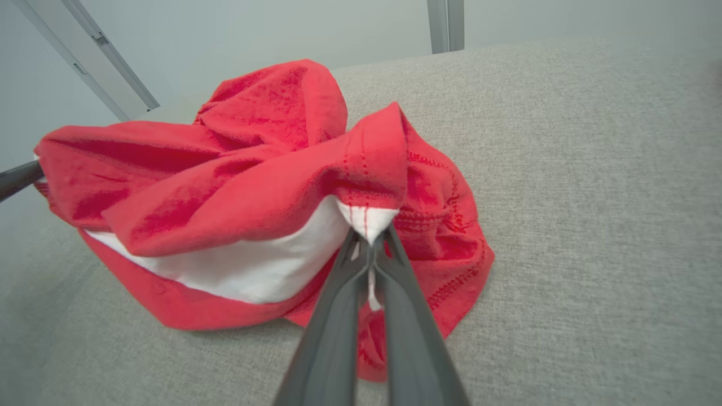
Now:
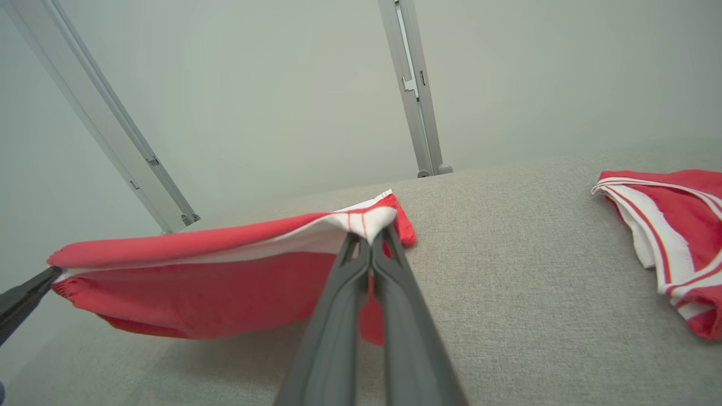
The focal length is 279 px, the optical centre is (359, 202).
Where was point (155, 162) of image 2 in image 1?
[104, 41]
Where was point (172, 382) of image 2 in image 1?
[77, 317]
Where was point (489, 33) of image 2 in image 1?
out of view
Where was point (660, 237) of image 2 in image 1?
out of view
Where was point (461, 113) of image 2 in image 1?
out of view
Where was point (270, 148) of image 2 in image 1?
[241, 21]
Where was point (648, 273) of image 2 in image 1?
out of view
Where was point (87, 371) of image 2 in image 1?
out of view
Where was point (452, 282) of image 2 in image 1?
[496, 198]
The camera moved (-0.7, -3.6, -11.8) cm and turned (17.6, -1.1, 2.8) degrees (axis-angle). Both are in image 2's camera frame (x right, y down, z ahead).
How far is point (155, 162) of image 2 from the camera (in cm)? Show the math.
In image 1: (104, 41)
Lens distortion: too large to triangulate
Depth ≈ 108.5 cm
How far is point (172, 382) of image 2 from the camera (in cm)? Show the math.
In image 1: (77, 317)
Lens distortion: too large to triangulate
Depth ≈ 28.4 cm
